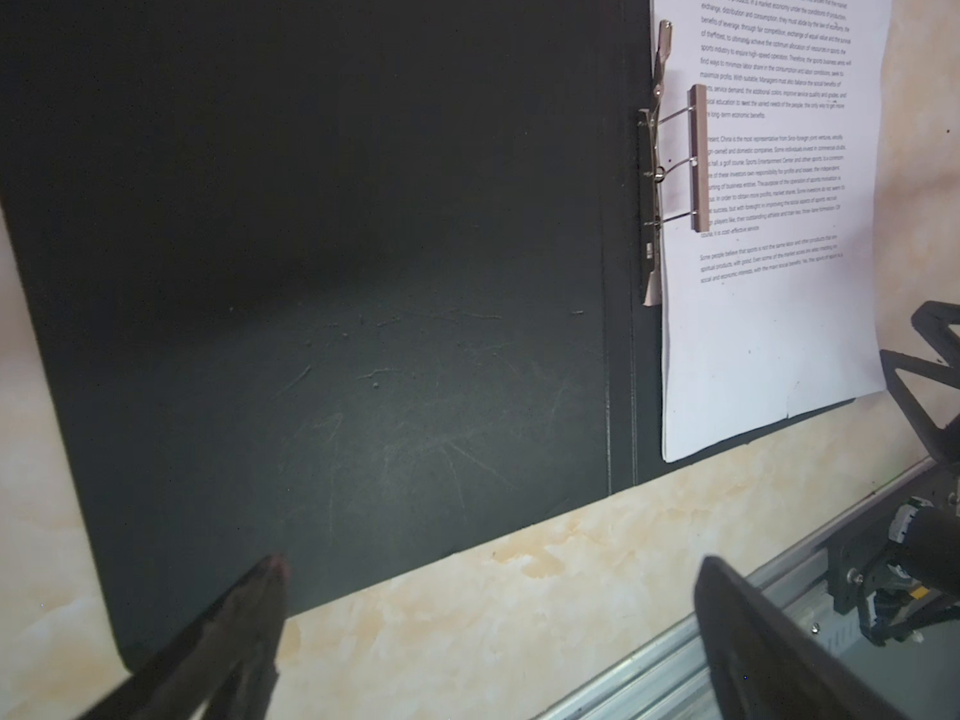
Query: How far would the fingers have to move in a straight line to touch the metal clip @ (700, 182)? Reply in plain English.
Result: Right now, the metal clip @ (700, 182) is 21.4 cm from the gripper tips.
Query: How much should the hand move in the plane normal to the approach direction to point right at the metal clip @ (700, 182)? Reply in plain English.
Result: To line the gripper up with the metal clip @ (700, 182) in its own frame, it should move 11.4 cm right and 5.3 cm up.
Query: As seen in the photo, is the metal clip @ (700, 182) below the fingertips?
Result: No.
